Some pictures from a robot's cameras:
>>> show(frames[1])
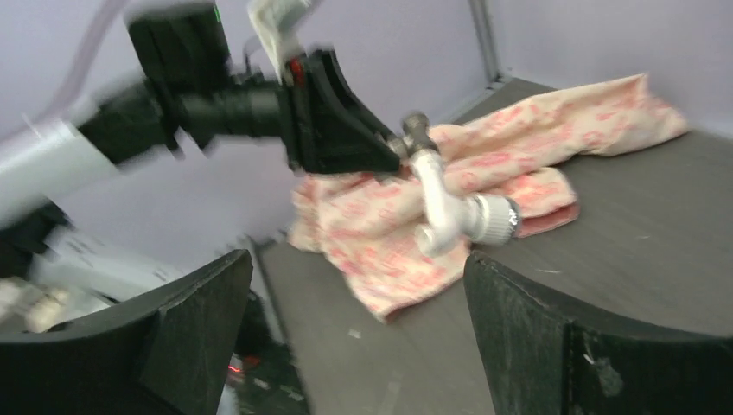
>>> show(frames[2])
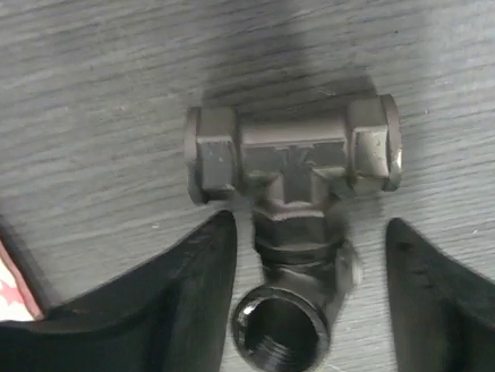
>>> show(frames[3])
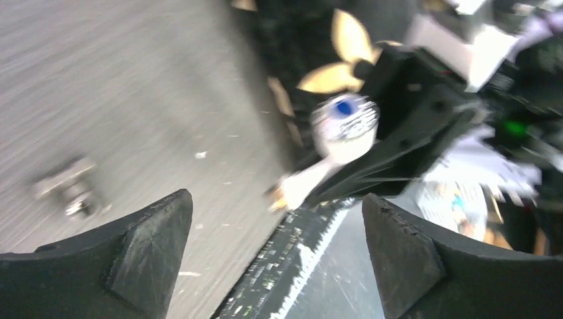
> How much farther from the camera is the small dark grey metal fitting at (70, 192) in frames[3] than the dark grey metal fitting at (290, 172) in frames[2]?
7.2 inches.
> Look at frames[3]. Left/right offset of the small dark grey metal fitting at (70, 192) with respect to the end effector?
Left 8.8 inches.
